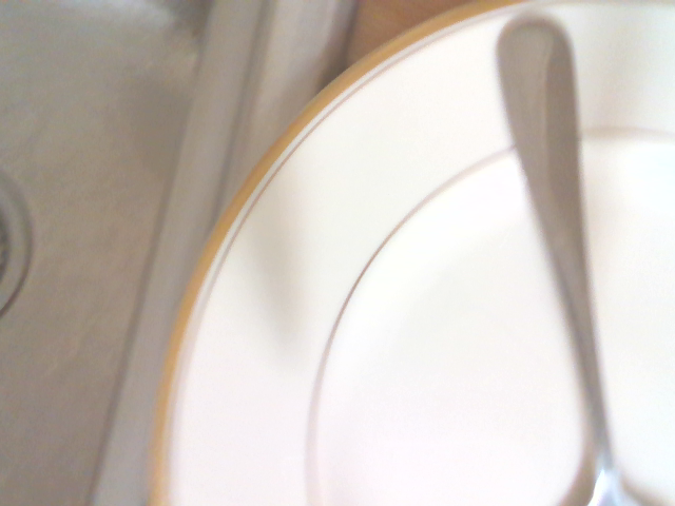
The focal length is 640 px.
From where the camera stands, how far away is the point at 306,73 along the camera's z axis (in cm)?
18.1

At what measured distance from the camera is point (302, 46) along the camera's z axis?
181 mm

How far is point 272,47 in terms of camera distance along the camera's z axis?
18.0 centimetres

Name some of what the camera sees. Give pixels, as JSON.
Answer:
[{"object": "spoon", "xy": [553, 210]}, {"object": "sink", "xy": [74, 253]}, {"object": "plate", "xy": [348, 348]}]

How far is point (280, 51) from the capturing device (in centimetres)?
18.0

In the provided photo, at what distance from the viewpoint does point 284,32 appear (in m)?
0.180

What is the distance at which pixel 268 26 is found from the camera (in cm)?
18.0
